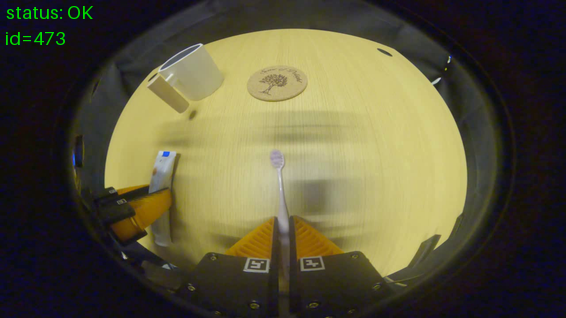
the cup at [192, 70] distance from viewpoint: 0.126m
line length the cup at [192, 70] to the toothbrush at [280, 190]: 0.221m
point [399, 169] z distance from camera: 0.144m
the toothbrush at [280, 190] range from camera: 0.151m
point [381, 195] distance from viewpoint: 0.141m
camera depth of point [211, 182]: 0.160m
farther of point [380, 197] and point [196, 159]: Point [196, 159]
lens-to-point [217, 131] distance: 0.174m
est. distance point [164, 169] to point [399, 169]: 0.324m
